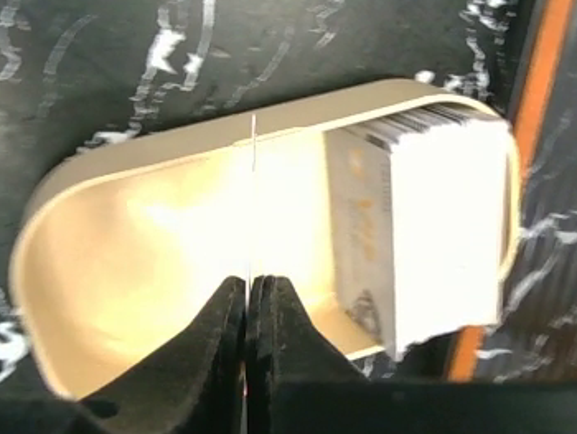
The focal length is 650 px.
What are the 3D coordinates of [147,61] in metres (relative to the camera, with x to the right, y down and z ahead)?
(-0.052, -0.057, 0.238)

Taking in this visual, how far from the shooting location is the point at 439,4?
0.263 m

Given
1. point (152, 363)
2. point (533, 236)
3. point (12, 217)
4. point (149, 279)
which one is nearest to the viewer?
point (152, 363)

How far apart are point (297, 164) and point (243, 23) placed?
0.061 meters

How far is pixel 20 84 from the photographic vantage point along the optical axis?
0.228m

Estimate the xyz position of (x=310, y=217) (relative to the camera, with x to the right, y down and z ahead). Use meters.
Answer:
(0.010, 0.000, 0.280)

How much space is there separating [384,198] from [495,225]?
4.6 cm

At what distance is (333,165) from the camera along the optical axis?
0.266 metres

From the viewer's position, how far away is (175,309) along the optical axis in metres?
0.274

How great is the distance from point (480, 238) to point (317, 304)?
8.6cm

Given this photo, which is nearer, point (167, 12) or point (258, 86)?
point (167, 12)

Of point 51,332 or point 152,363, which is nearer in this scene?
point 152,363

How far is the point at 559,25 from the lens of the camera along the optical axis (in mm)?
253

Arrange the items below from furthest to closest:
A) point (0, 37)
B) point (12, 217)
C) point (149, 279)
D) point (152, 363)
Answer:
point (149, 279) → point (12, 217) → point (0, 37) → point (152, 363)

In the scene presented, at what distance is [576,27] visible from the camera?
0.286 m

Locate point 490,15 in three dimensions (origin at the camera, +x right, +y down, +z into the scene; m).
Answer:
(0.085, -0.085, 0.272)

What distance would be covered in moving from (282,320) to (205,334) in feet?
0.045

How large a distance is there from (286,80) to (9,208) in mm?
117

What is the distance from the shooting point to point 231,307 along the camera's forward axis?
0.117 m

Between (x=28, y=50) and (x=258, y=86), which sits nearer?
(x=28, y=50)

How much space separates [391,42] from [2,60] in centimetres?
14.8

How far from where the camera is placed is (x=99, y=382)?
251 millimetres

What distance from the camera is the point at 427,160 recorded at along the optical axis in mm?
223
